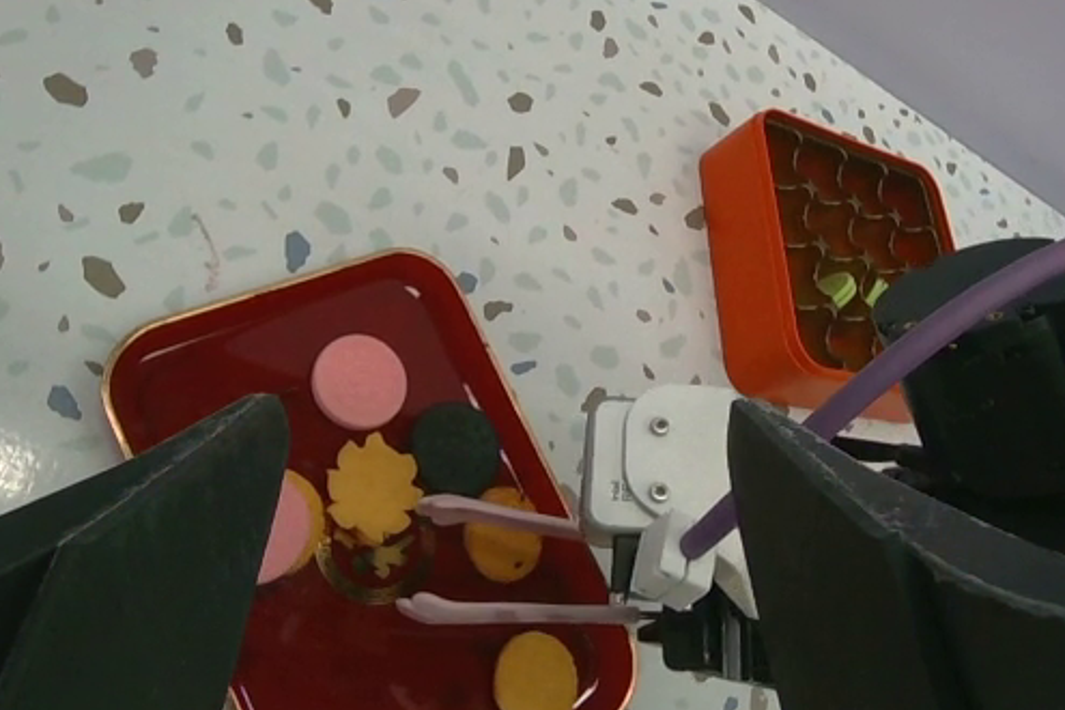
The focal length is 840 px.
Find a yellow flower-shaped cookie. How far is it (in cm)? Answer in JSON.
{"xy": [373, 489], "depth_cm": 36.0}
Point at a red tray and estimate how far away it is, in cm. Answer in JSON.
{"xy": [353, 693], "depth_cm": 33.7}
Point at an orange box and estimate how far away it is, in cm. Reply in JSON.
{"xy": [818, 218], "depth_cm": 55.8}
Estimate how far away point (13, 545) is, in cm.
8.2
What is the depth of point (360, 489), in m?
0.357
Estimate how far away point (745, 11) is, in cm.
68.9
